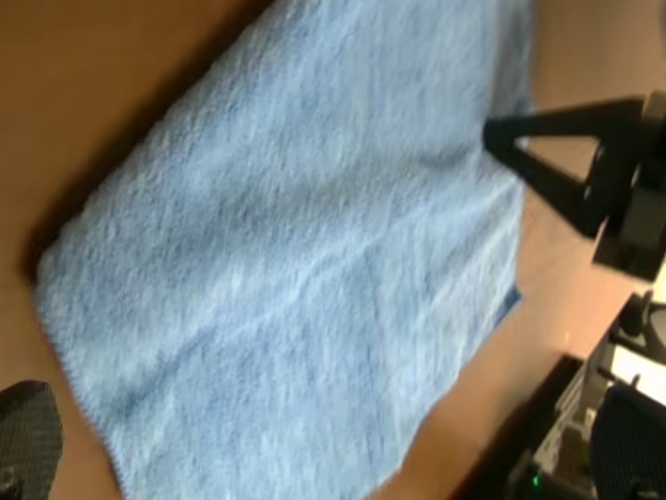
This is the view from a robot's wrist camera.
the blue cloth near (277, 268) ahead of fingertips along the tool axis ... 103 mm
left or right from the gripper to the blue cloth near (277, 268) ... left
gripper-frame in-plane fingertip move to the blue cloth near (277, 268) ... left: 14 mm and down: 37 mm
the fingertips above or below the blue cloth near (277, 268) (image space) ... below
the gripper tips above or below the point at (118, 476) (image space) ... above
